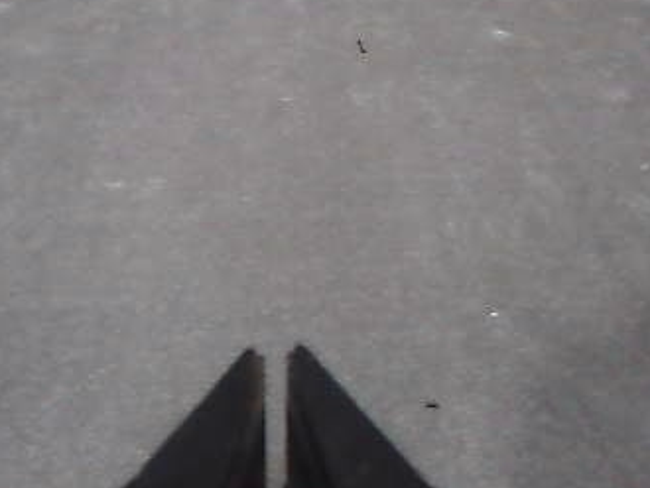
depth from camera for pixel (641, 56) 46.0 cm
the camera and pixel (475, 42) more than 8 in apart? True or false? true
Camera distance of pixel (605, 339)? 29.9 cm
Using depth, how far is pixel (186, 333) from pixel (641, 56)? 29.2 cm
